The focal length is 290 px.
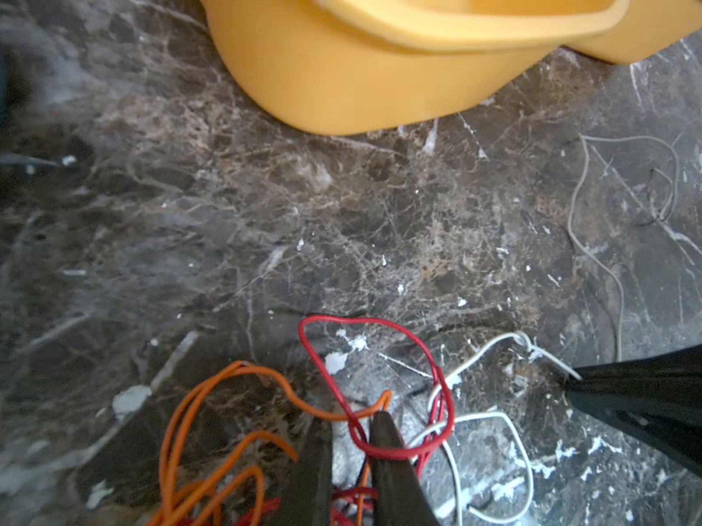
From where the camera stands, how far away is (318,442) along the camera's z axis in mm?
78

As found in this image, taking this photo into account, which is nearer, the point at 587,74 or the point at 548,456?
the point at 548,456

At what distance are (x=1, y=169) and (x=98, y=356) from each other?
0.056 metres

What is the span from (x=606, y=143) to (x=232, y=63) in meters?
0.255

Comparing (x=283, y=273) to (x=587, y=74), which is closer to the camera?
(x=283, y=273)

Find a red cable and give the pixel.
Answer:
(343, 400)

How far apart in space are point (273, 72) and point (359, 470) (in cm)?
12.9

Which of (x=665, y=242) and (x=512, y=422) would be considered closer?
(x=512, y=422)

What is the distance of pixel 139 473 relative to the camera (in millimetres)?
85

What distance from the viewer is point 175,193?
0.099m

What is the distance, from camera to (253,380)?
100 mm

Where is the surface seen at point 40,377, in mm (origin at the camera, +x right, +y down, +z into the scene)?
(-84, 29, 79)

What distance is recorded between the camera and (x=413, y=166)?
14.1cm

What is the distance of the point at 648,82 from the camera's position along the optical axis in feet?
0.849

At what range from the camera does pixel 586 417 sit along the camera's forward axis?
6.37 inches

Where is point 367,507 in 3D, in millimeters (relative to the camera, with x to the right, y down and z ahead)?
(6, 82, 106)

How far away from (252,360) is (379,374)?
1.95 inches

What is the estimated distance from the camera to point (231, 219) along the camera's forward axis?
105 millimetres
